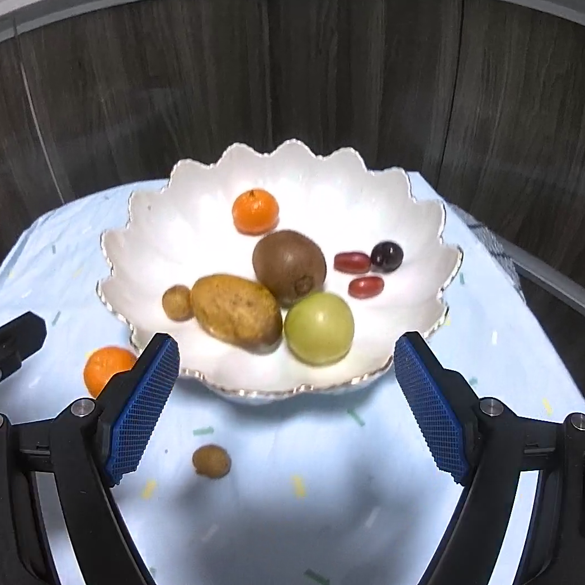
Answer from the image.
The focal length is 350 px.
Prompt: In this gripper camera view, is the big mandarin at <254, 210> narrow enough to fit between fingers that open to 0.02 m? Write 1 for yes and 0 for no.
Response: 0

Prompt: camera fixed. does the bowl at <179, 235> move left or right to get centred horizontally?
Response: right

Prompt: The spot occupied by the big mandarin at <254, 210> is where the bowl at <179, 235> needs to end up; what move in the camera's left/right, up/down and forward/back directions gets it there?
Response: 0.07 m to the right / 0.02 m up / 0.00 m forward

